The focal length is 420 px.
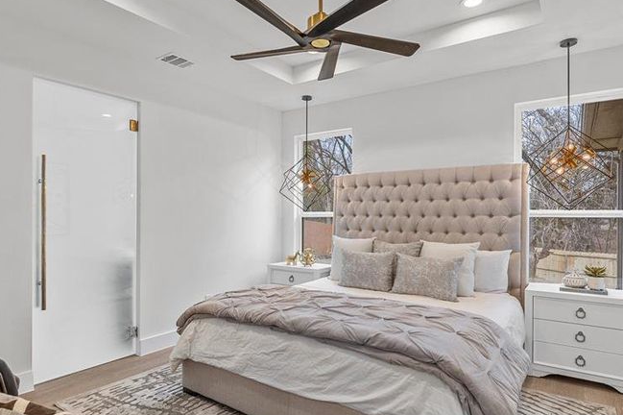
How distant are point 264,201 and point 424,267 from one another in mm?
2502

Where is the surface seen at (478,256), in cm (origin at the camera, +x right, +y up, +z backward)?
(144, -43, -361)

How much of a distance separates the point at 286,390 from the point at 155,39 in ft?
9.15

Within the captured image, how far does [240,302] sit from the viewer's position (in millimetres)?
2788

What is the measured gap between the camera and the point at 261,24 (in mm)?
3361

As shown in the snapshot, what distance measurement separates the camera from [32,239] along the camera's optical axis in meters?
3.06

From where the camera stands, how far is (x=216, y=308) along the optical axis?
108 inches

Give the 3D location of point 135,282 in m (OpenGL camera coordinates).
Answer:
(-1.63, -0.70, -3.80)

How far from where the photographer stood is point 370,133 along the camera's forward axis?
4.77 meters

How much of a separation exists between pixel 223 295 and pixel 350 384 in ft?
4.29

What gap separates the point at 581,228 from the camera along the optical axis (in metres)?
3.66

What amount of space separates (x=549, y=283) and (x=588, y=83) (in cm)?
173

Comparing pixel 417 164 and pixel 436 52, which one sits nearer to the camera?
pixel 436 52

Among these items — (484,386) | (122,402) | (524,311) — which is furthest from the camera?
(524,311)

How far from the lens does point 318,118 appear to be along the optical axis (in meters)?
5.25

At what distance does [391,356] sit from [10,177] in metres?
2.86

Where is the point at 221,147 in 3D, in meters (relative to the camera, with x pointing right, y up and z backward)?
(-1.01, 0.67, -4.65)

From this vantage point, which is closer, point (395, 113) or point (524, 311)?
point (524, 311)

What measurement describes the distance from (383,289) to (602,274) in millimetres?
1699

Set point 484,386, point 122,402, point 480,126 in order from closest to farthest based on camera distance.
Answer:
point 484,386
point 122,402
point 480,126

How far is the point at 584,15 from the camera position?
9.61ft

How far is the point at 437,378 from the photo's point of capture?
1.88 m
